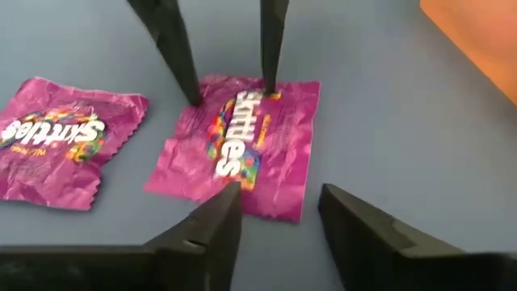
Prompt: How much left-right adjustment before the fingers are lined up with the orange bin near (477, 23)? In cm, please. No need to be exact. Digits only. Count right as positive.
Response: 11

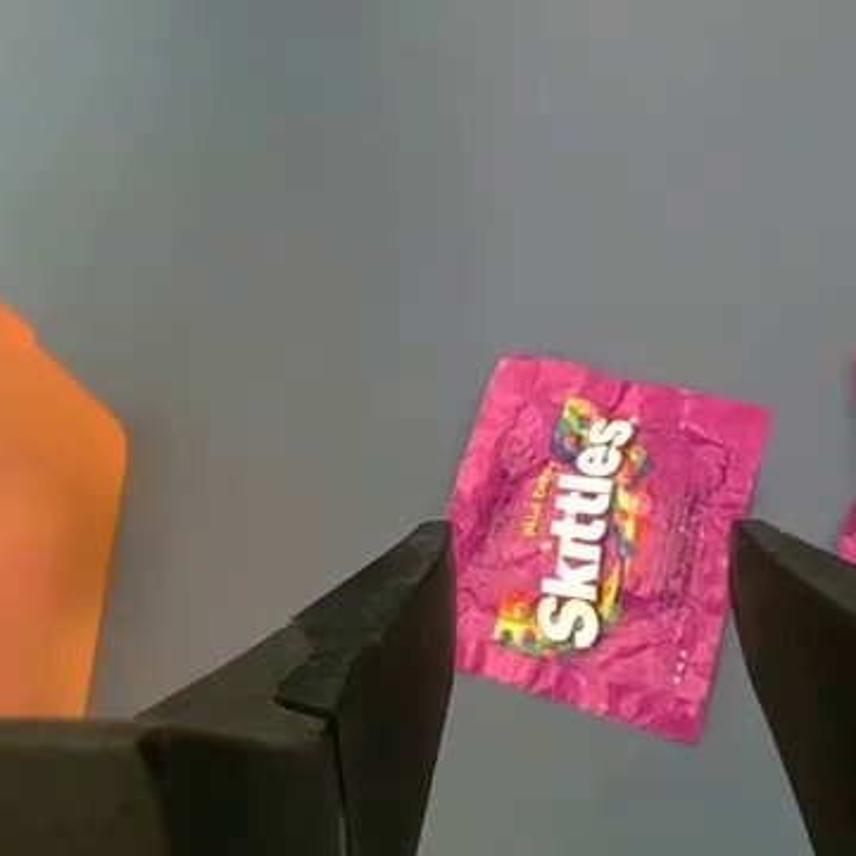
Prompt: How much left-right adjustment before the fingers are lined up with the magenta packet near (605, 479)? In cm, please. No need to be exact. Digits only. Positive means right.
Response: 1

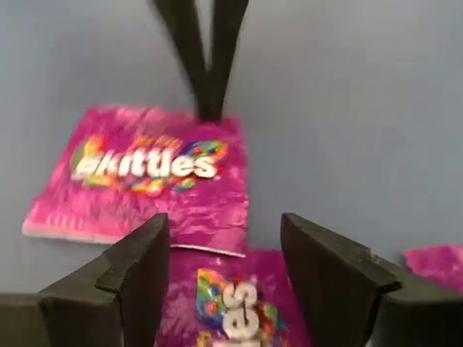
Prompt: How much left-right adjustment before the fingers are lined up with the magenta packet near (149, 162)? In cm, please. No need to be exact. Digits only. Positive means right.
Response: -3

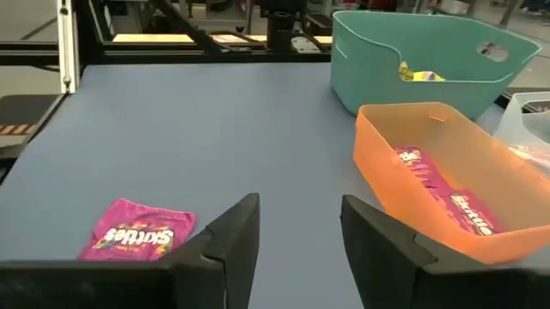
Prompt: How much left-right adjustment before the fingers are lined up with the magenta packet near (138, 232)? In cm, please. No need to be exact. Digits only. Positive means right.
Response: -13

